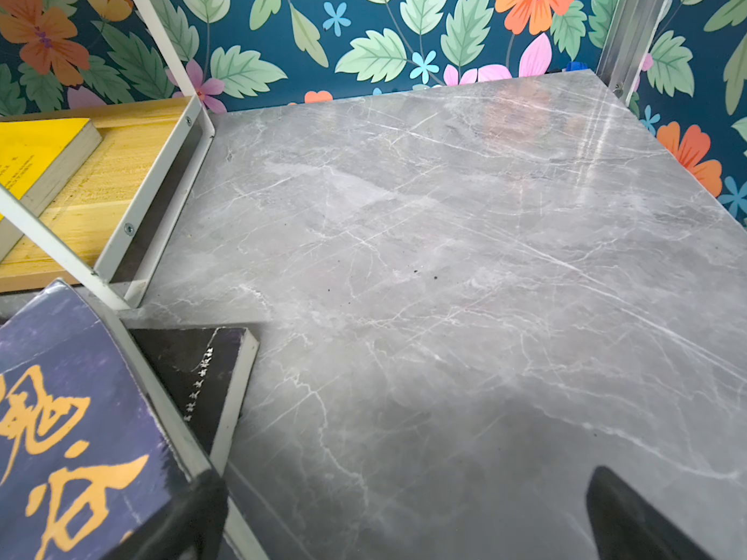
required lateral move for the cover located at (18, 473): Left
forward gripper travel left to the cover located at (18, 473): 3.3 centimetres
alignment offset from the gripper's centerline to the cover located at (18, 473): Left by 14.6 centimetres, then down by 3.8 centimetres
